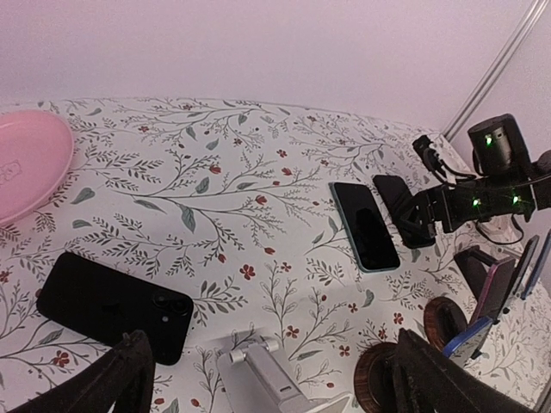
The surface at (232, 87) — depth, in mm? 489 millimeters
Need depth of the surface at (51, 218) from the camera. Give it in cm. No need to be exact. 26 centimeters
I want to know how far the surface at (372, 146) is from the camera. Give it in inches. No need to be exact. 22 inches
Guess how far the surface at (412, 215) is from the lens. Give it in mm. 402 millimeters
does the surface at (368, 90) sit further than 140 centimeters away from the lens no
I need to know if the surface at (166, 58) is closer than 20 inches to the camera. yes
